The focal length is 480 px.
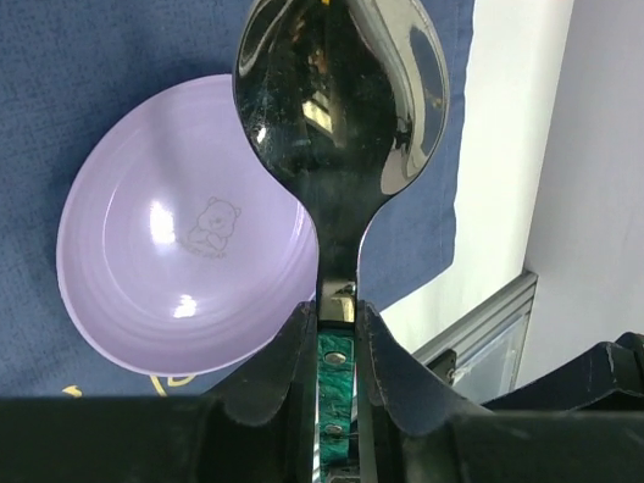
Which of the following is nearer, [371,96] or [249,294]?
[371,96]

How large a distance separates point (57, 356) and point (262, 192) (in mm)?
163

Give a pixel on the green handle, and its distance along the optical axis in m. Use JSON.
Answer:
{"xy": [336, 373], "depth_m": 0.141}

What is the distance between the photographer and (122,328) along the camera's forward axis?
0.29 m

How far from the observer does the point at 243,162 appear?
0.31 m

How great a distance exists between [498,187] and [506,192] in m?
0.03

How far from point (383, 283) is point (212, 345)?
193 mm

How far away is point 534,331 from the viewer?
80.2 centimetres

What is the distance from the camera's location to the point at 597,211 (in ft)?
2.08

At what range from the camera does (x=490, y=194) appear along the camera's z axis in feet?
1.82

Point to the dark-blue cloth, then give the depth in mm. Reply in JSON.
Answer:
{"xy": [45, 62], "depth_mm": 223}

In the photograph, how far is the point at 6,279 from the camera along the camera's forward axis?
24.9cm

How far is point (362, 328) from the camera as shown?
113mm

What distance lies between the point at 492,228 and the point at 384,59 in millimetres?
525

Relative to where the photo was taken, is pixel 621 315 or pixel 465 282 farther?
pixel 621 315

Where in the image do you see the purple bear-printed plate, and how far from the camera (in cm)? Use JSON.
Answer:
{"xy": [179, 257], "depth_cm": 31.2}

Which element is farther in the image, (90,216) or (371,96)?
(90,216)

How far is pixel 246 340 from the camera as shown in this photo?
35.8cm

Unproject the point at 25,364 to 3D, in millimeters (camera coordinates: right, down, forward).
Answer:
(-171, 71, 274)

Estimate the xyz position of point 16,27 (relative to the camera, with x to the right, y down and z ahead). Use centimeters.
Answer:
(-13.5, -9.4, 21.2)

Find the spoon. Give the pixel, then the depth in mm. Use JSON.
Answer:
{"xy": [338, 87], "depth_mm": 112}
